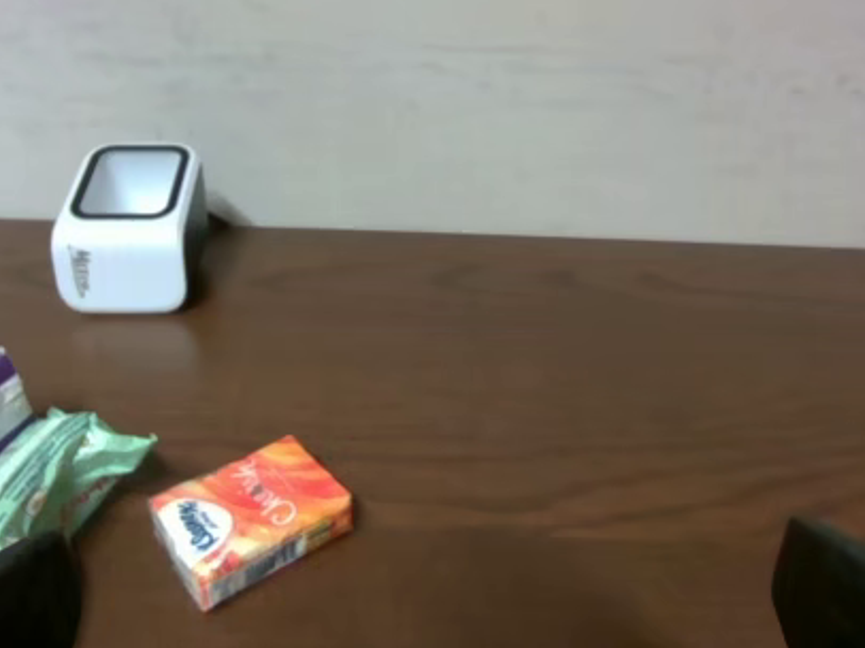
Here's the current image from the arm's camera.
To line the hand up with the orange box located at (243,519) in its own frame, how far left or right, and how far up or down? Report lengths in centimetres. In the gripper's frame, pointing the fingers straight at the orange box located at (243,519) calls for a shift of 7.2 centimetres left and 11.5 centimetres down.
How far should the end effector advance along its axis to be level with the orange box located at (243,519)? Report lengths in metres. The orange box located at (243,519) is 0.156 metres ahead.
